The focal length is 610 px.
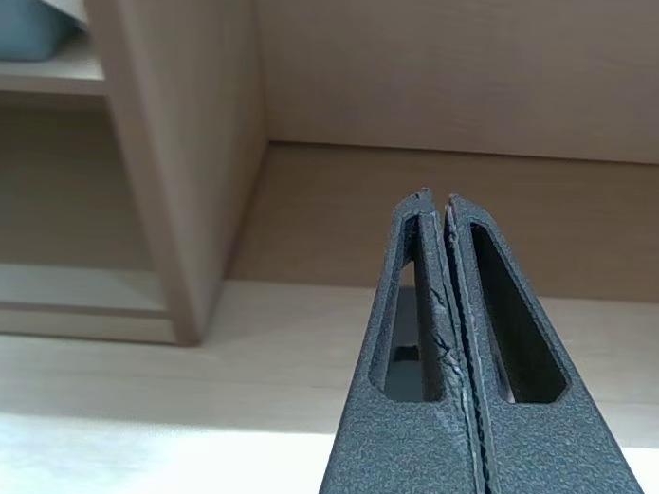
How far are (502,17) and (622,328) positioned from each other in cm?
56.8

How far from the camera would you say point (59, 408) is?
0.858m

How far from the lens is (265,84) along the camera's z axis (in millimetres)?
1196

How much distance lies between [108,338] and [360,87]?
0.629 metres

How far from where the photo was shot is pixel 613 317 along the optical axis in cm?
92.2

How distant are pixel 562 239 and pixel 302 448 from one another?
58.0cm

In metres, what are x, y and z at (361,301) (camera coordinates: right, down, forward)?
(0.053, 0.084, 0.964)

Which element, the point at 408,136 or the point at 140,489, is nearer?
the point at 140,489

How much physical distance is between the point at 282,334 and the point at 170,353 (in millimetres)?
161

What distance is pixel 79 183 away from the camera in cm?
107.2

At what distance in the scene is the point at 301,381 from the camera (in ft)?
2.848

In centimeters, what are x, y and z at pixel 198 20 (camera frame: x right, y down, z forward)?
(-16.6, -29.2, 80.2)

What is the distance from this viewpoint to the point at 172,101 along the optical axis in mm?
733

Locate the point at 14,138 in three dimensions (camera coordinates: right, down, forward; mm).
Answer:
(-568, -198, 1168)

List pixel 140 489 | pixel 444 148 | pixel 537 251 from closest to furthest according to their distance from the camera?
1. pixel 140 489
2. pixel 537 251
3. pixel 444 148

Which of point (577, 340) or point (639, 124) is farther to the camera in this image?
point (639, 124)

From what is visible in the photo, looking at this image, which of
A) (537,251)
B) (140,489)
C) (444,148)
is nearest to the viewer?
(140,489)

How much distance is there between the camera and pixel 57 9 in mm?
644

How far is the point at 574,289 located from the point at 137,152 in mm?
689

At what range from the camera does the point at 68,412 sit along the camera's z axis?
850 mm

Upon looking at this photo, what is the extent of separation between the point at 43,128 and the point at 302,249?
549 millimetres

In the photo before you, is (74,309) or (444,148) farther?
(444,148)

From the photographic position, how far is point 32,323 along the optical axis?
92.4cm
